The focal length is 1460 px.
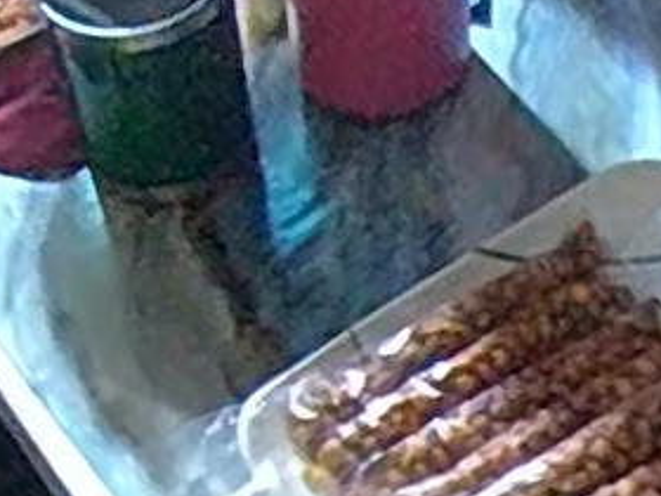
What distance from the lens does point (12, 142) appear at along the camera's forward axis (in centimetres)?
74.1

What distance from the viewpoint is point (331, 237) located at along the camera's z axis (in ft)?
2.278

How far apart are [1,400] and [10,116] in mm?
151

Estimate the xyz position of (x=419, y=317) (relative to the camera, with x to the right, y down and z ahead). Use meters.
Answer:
(0.038, 0.030, 0.620)

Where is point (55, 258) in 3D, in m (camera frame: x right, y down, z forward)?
(-0.128, 0.005, 0.698)

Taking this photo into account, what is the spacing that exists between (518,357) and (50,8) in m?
0.253

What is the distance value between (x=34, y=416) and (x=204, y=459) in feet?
0.403

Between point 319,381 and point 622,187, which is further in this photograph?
point 622,187

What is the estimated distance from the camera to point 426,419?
1.931ft

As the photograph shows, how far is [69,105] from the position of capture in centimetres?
72.5

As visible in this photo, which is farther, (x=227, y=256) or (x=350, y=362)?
(x=227, y=256)

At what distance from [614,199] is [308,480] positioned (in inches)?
7.79

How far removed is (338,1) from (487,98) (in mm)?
89

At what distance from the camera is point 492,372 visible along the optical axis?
60.0cm

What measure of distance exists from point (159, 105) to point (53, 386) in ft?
0.473

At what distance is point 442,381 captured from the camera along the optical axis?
1.970 feet

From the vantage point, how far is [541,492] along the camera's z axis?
53.8cm

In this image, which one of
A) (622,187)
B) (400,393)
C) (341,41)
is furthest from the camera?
(341,41)

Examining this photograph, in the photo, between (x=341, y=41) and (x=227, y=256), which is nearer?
(x=227, y=256)

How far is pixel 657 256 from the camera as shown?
0.645 meters

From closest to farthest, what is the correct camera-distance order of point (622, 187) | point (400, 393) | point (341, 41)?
point (400, 393), point (622, 187), point (341, 41)

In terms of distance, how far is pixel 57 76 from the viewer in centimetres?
73.8

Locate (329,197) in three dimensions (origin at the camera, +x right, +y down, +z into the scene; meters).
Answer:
(0.000, -0.024, 0.709)
